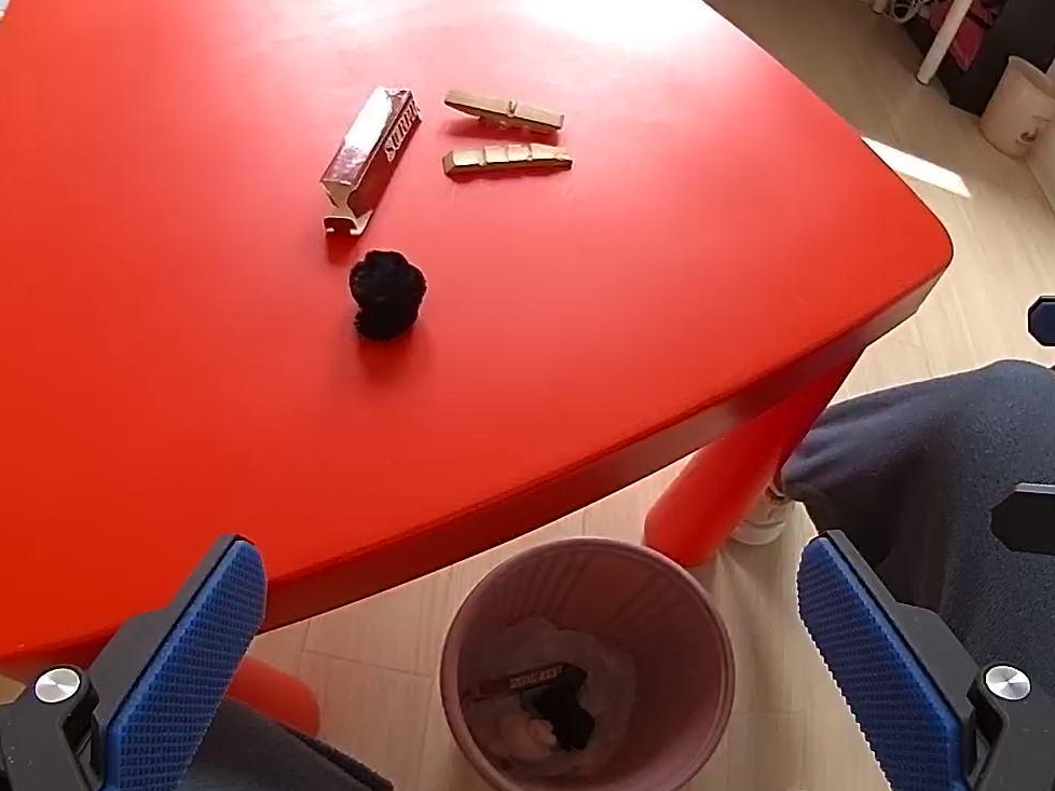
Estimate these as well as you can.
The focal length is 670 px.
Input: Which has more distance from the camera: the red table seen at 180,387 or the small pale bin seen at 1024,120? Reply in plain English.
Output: As for the small pale bin seen at 1024,120 and the red table seen at 180,387, the farther away is the small pale bin.
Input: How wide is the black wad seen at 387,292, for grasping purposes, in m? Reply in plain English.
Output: To grasp the black wad seen at 387,292, the gripper must open about 0.026 metres.
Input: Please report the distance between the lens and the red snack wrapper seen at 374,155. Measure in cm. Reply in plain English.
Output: The z-distance from the camera to the red snack wrapper seen at 374,155 is 27.1 centimetres.
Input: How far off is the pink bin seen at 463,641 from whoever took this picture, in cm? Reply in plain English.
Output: The z-distance from the camera to the pink bin seen at 463,641 is 43.9 centimetres.
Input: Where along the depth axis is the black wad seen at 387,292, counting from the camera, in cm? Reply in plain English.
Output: The camera sees the black wad seen at 387,292 at a depth of 22.6 centimetres.
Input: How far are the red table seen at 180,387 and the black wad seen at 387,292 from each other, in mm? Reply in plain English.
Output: Straight-line distance, the red table seen at 180,387 to the black wad seen at 387,292: 83 millimetres.
